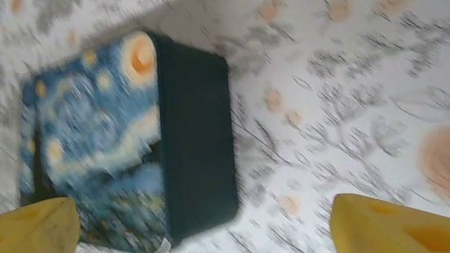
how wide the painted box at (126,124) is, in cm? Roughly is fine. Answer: 13 cm
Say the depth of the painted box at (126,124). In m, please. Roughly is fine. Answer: 0.19 m
